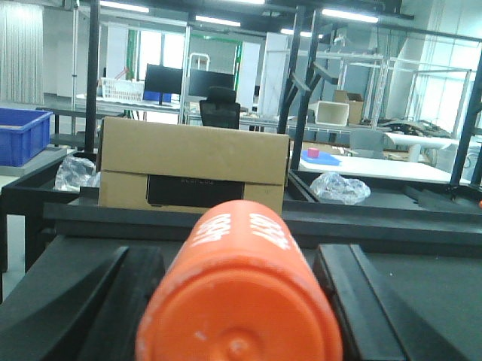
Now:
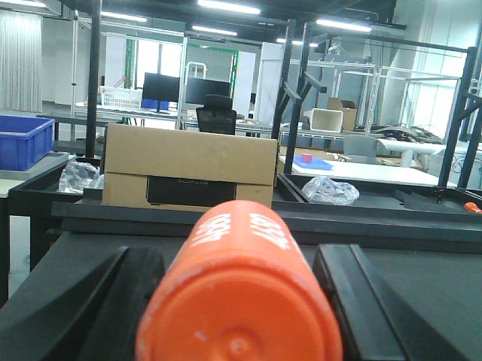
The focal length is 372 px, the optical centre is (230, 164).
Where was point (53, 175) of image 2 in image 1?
[50, 171]
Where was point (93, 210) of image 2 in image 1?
[88, 212]
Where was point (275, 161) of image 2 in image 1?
[286, 158]
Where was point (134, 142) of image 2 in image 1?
[133, 138]
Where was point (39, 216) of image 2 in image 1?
[34, 215]
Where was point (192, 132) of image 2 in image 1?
[196, 127]
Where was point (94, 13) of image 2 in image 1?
[93, 1]
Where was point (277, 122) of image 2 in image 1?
[284, 116]
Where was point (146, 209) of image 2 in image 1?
[146, 211]
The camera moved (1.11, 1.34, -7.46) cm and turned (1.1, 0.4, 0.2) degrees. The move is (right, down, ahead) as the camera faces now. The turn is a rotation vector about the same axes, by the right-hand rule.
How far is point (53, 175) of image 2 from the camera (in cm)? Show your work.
Match in image 1: (50, 171)
Lens distortion: small
With the camera's turn undone = (50, 171) rotated by (-1.1, -0.4, -0.2) degrees = (47, 179)
Shift in x = 47 − 53 = -6 px, too small to triangulate
Depth by eye ≈ 148.1 cm
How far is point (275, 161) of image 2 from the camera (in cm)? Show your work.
Match in image 1: (286, 158)
Lens distortion: small
With the camera's turn undone = (286, 158) rotated by (-1.1, -0.4, -0.2) degrees = (283, 165)
Shift in x = 283 − 275 = 8 px, too small to triangulate
Depth by eye ≈ 100.9 cm
